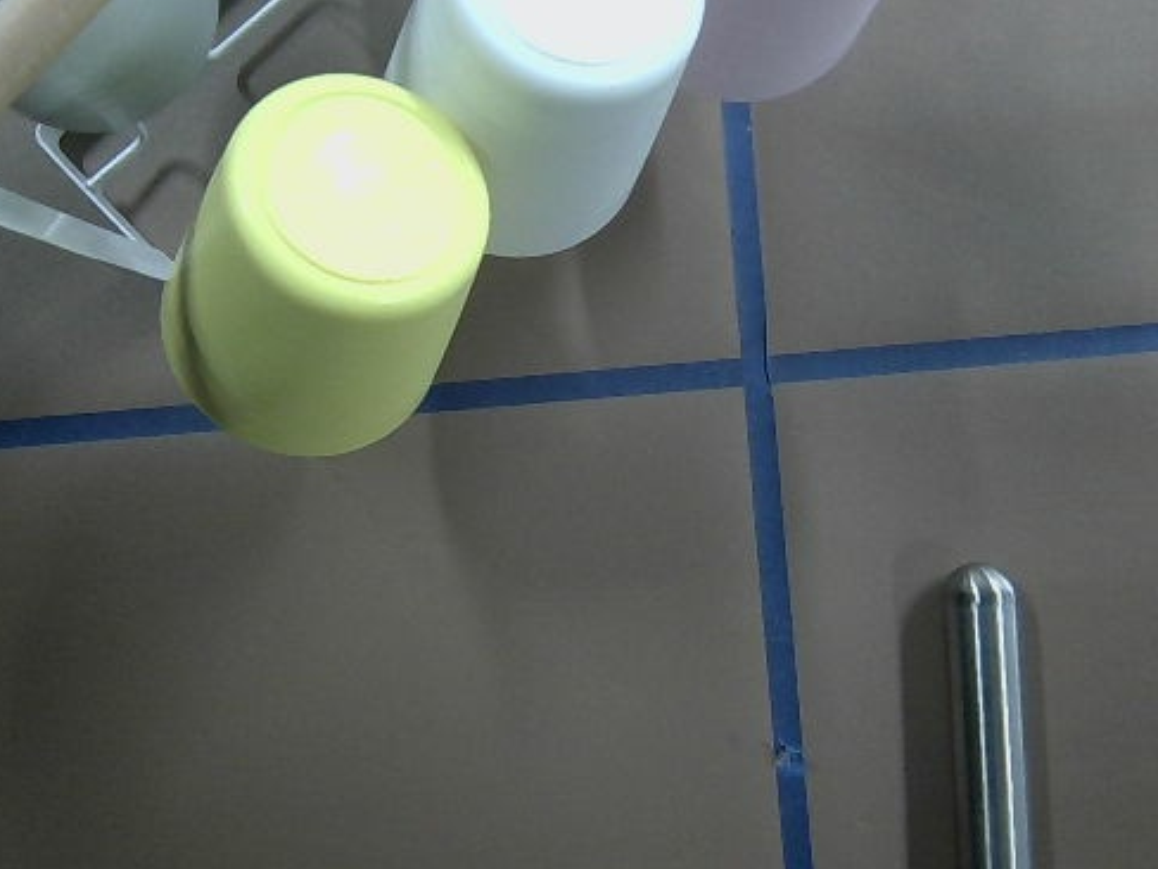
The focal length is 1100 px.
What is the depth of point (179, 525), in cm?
38.2
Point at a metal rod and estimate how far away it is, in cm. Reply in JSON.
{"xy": [983, 594], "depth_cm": 36.6}
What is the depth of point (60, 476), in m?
0.382
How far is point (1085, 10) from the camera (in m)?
0.381
